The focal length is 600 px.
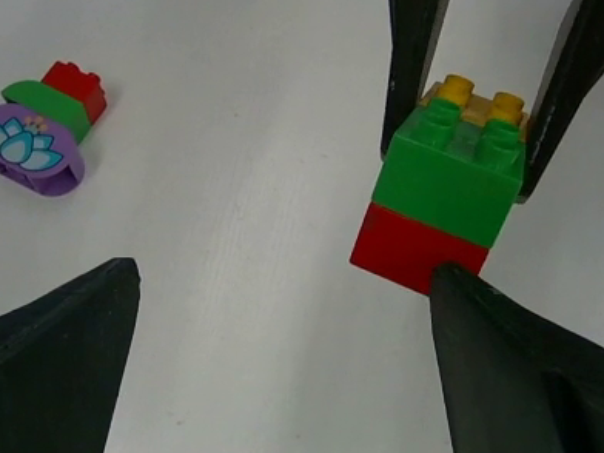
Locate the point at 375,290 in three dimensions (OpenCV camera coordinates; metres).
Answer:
(0.047, 0.041, 0.387)

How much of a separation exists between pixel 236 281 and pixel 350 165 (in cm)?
11.2

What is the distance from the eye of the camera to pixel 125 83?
416mm

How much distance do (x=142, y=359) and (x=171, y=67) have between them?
20.4cm

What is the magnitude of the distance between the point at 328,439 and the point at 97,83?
0.858ft

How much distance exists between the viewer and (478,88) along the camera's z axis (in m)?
0.450

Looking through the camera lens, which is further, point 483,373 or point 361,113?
point 361,113

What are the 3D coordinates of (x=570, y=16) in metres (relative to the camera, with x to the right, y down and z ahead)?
(0.070, -0.055, 0.153)

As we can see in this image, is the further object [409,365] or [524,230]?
[524,230]

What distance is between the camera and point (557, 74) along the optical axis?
150 mm

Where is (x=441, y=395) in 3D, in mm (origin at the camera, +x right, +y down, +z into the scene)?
(85, 102, 369)

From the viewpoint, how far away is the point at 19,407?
0.298ft

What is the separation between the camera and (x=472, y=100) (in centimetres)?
16.8

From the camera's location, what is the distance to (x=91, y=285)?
0.403ft

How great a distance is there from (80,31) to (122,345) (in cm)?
35.1

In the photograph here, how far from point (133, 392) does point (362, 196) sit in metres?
0.190

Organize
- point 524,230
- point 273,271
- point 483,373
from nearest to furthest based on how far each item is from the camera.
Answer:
1. point 483,373
2. point 273,271
3. point 524,230

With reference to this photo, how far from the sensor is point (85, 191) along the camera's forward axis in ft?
1.266

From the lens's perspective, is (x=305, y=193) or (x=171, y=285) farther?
(x=305, y=193)

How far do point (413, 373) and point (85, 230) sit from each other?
0.222 m

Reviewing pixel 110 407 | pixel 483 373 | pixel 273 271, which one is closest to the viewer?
pixel 483 373

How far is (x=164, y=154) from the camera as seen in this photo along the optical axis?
1.316ft

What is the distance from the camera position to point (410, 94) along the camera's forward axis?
0.535 ft
